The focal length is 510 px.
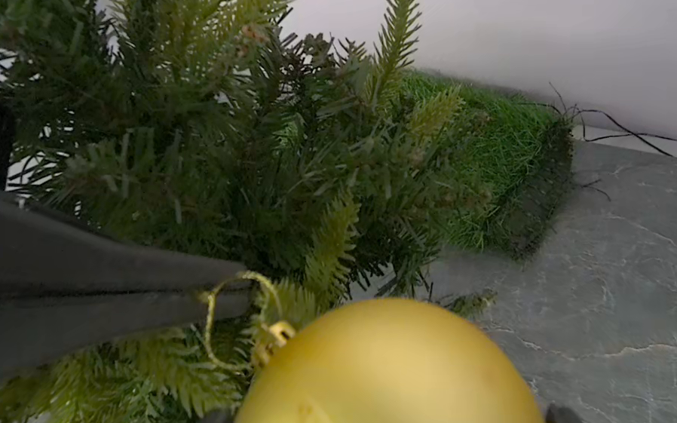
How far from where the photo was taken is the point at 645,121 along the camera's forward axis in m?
0.443

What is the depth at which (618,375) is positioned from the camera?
0.351 metres

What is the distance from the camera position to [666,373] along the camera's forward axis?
13.30 inches

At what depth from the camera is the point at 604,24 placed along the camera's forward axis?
39.9 cm

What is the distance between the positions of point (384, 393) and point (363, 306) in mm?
16

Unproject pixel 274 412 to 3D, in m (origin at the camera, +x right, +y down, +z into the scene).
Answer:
(-0.009, 0.028, 0.081)

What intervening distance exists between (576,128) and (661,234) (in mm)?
142

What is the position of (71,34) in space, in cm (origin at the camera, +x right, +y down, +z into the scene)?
(-9.2, -5.9, 18.0)

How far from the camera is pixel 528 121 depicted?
18.12 inches

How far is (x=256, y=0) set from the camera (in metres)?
0.199

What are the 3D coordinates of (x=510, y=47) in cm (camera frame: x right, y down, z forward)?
(17.2, -15.4, 47.9)

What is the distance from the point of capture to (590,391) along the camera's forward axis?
35.3 centimetres

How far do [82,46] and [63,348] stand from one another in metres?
0.113

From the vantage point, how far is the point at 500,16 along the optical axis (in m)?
0.457

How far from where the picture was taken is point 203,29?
20.7 centimetres
